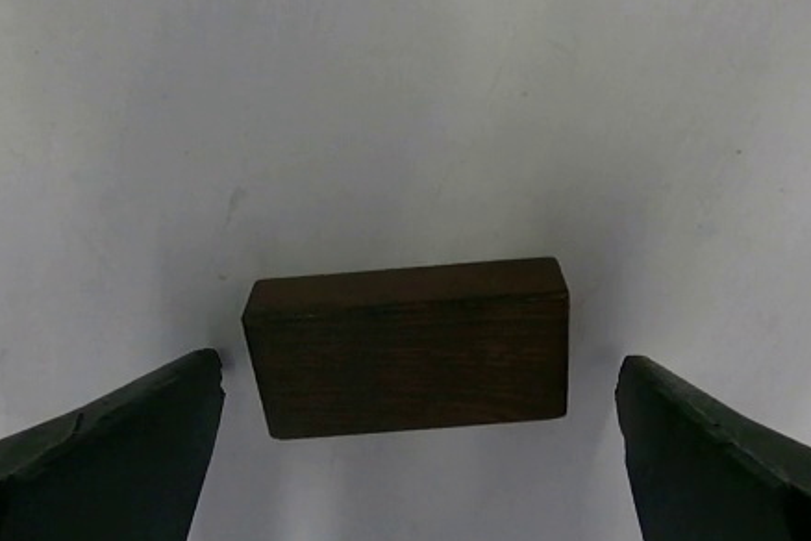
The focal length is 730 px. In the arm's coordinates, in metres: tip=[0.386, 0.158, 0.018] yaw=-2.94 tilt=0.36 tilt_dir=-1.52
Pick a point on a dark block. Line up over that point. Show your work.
Dark block: at (424, 347)
Spot straight below the gripper: (416, 368)
Offset right in the image ≈ 0.001 m
Offset up in the image ≈ 0.012 m
Image right, in the arm's axes = (cos(yaw), sin(yaw)) = (cos(-2.94), sin(-2.94)) = (-0.980, -0.200)
Image up, in the arm's axes = (-sin(yaw), cos(yaw)) = (0.200, -0.980)
Move = offset right × image right + offset up × image up = 0.001 × (-0.980, -0.200) + 0.012 × (0.200, -0.980) = (0.001, -0.012) m
Goal = tip + move = (0.386, 0.158) + (0.001, -0.012) = (0.387, 0.146) m
Distance to move = √(0.001² + (-0.012)²) = 0.012 m
Lined up already (within 0.02 m)? 0.012 < 0.02, so yes
